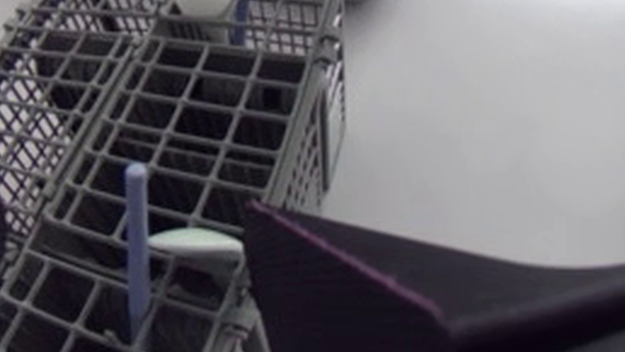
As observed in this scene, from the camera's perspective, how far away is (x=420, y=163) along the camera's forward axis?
1.031 ft

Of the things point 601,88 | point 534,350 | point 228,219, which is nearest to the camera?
point 534,350

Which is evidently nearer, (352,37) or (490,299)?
(490,299)

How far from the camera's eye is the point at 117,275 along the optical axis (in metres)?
0.157

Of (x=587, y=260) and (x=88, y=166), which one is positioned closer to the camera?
(x=88, y=166)

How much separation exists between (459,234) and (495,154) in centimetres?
5.6

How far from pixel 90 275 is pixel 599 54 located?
1.153 ft

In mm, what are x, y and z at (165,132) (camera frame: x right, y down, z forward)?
(-50, -15, 183)

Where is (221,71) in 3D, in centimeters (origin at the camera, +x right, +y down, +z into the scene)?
(-3.5, -4.0, 20.7)

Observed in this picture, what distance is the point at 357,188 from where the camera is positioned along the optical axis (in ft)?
1.013

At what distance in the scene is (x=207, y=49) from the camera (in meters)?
0.203

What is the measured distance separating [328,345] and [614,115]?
317mm

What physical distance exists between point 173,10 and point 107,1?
3.7 cm

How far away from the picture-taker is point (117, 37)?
0.210 metres

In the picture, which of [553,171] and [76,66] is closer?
[76,66]

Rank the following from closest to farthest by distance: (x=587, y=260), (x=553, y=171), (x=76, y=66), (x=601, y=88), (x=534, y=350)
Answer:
(x=534, y=350) < (x=76, y=66) < (x=587, y=260) < (x=553, y=171) < (x=601, y=88)

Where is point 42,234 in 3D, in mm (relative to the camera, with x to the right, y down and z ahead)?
(-85, 21, 162)

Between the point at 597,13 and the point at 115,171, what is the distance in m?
0.363

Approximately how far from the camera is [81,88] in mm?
199

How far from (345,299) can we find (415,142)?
25.8cm

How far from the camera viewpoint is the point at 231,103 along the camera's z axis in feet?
0.663

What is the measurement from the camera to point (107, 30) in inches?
8.79

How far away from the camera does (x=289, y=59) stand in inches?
7.87
